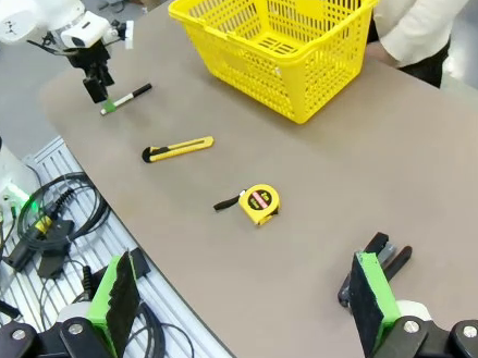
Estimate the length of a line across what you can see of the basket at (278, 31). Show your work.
True span ≈ 39.2 cm
Edge pixels: (174, 1), (361, 63)
Apparent span = √((361 - 174)² + (63 - 1)²) = 197 px
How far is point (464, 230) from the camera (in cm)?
51.2
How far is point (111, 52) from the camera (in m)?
1.076
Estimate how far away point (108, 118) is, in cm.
87.7
